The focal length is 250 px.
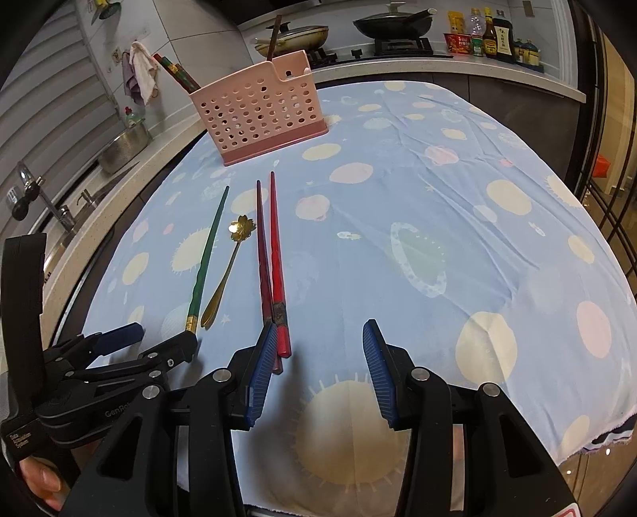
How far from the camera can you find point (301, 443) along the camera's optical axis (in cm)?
11.1

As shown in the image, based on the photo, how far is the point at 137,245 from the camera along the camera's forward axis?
299 mm

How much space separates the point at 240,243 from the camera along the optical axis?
22.9 cm

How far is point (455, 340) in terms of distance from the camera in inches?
4.93

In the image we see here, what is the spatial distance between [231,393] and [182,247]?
23.5cm

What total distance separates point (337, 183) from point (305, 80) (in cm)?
19.1

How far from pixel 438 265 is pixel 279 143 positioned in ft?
1.02

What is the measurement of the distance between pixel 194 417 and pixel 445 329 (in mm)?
136

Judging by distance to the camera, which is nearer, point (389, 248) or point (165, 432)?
point (165, 432)

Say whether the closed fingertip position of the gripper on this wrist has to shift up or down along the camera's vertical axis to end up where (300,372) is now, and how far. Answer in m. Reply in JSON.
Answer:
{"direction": "down", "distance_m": 0.027}

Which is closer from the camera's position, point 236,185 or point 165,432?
point 165,432

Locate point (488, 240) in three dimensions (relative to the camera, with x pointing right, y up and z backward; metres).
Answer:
(0.132, 0.021, -0.160)

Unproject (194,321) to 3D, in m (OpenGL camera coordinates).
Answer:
(-0.104, -0.045, -0.182)

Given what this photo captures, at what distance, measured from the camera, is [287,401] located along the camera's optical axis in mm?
129

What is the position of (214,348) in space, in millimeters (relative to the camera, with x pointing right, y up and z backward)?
(-78, -61, -164)

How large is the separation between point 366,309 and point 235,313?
9.9cm

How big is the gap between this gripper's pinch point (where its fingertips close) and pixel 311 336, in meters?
0.03

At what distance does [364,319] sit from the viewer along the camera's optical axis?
5.94 inches

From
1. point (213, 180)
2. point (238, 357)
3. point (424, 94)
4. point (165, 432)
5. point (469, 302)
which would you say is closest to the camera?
point (165, 432)

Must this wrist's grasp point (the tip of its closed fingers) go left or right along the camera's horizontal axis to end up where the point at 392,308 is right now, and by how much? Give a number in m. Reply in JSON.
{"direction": "right", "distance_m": 0.045}

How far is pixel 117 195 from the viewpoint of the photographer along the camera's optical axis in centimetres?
36.6

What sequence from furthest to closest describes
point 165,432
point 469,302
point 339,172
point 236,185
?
point 236,185 → point 339,172 → point 469,302 → point 165,432

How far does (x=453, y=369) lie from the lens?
0.379 ft

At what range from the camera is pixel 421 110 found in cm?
34.4

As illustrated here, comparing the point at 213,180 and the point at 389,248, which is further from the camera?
the point at 213,180

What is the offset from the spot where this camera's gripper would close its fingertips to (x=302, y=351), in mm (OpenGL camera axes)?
(-12, -16, -19)

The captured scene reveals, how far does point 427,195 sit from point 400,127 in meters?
0.17
